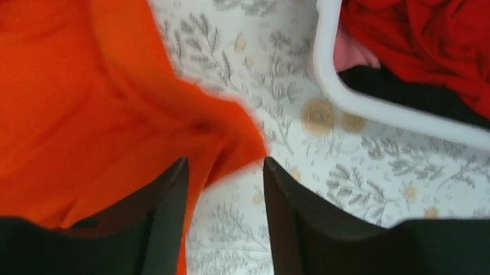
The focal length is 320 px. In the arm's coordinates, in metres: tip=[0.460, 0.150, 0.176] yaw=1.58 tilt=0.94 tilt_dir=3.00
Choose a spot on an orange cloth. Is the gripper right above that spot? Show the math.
Orange cloth: pixel (81, 110)
Where the gripper would land: (197, 152)
Gap right in the image ~ -0.099 m
Gap up in the image ~ 0.036 m
Image right, in the arm's axes = (cos(yaw), sin(yaw)) = (cos(1.58), sin(1.58)) = (-0.009, 1.000)
Image up, in the arm's axes = (-sin(yaw), cos(yaw)) = (-1.000, -0.009)
Move = gap right * image right + gap up * image up = -0.099 * (-0.009, 1.000) + 0.036 * (-1.000, -0.009) = (-0.035, -0.099) m
New position = tip + move = (0.460, 0.150) + (-0.035, -0.099) = (0.425, 0.051) m
Length of the move = sqrt((-0.035)**2 + (-0.099)**2) = 0.105 m
Lined up (within 0.02 m)? 0.105 >= 0.02, so no
